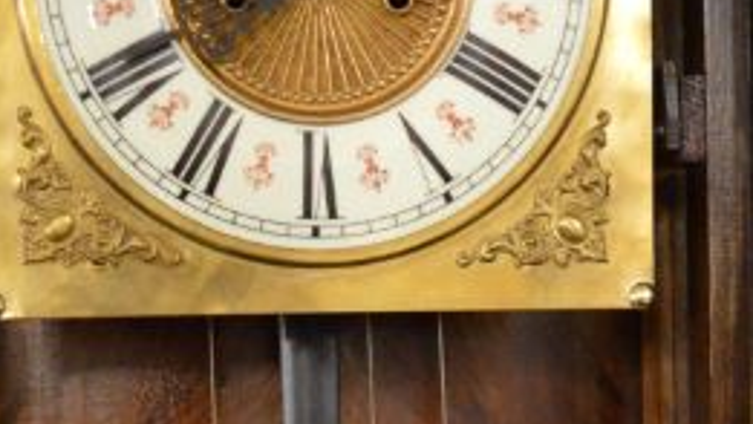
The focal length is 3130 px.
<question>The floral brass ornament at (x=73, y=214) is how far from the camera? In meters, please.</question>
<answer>approximately 1.288 meters</answer>
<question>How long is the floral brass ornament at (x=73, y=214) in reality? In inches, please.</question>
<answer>approximately 3.5 inches</answer>
